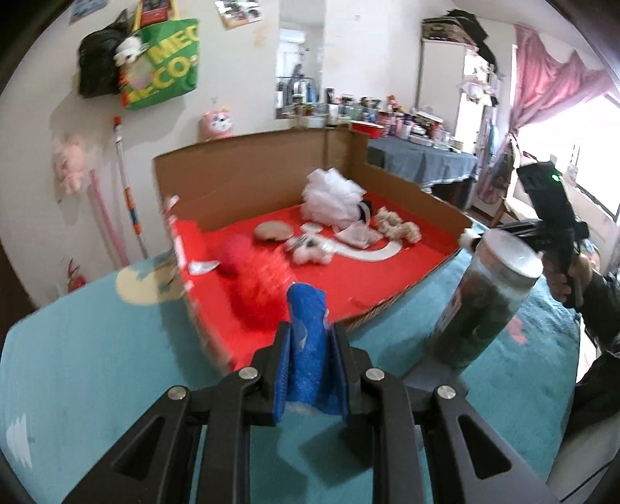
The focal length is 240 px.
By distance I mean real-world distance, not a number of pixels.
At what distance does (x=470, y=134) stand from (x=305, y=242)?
81.64 inches

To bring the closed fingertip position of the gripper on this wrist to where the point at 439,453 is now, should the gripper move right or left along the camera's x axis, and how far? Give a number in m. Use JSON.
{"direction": "right", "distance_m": 0.039}

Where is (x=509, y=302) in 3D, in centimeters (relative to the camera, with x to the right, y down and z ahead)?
(14.1, 2.3, 12.3)

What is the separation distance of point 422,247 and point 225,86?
1.154 m

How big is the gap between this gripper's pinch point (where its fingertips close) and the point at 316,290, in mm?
24

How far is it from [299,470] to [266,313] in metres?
0.134

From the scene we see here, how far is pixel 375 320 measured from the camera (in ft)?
0.775

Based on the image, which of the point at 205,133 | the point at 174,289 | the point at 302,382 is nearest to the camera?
the point at 302,382

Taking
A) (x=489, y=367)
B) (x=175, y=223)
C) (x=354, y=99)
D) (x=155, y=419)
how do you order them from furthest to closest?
(x=354, y=99) → (x=175, y=223) → (x=489, y=367) → (x=155, y=419)

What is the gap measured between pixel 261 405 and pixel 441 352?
7.06 inches

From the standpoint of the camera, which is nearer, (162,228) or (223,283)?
(223,283)

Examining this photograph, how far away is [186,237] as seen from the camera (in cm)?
27.6

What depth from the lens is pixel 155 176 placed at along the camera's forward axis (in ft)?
0.804

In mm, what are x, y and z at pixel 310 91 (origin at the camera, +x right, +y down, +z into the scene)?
(0, -1028, 1094)

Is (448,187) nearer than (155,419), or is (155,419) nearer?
(155,419)

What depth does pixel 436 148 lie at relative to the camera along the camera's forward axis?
1.113 meters

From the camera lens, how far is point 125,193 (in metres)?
0.736

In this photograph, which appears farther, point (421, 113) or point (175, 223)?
point (421, 113)

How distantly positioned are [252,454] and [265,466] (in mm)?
13

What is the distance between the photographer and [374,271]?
289mm

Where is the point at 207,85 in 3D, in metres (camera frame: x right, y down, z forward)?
(-0.487, -0.867, 0.793)

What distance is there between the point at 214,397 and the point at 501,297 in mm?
175

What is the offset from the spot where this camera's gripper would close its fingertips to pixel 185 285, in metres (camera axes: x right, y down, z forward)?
(-0.100, -0.022, 0.041)

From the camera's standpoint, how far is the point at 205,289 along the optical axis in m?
0.219

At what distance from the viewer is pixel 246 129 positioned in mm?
1054

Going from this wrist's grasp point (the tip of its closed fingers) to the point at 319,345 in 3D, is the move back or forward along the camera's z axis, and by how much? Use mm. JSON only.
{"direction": "back", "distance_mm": 22}

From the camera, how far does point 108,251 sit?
926 mm
